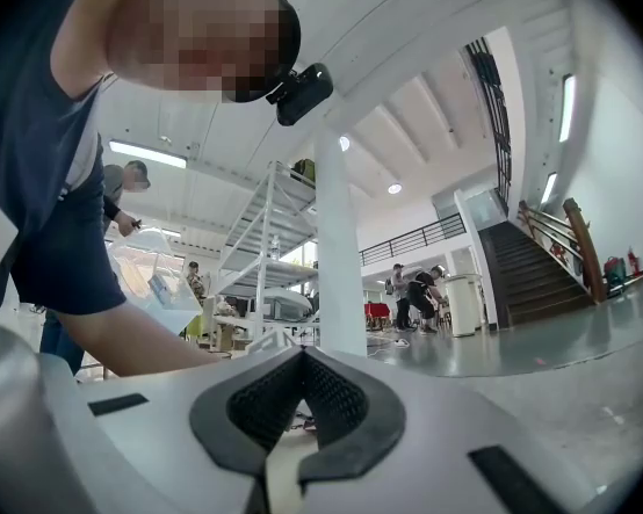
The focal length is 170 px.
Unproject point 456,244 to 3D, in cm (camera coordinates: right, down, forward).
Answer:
(477.8, -47.5, 542.3)

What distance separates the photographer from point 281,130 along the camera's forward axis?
2.015m

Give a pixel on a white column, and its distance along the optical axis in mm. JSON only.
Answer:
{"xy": [339, 260], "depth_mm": 1234}

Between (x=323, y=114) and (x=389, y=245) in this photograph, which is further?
(x=389, y=245)

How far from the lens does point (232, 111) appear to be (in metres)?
1.654

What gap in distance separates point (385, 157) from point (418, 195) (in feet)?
7.035

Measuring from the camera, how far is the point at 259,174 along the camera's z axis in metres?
2.707

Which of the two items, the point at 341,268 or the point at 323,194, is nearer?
the point at 341,268

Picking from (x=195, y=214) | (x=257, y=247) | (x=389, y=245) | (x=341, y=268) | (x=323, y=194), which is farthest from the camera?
(x=389, y=245)

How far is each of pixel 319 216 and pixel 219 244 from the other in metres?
4.838

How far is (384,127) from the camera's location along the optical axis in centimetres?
472.6

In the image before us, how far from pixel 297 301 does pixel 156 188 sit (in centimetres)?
378.6

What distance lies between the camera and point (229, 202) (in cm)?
330.5

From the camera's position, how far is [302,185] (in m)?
1.667

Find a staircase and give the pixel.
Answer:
[542,274]

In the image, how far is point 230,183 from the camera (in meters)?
2.543

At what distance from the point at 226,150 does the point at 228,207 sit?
150.7 cm

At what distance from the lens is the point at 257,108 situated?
5.515 feet

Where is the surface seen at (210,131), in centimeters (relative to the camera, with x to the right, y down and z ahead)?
(-146.8, -172.7, 183.0)
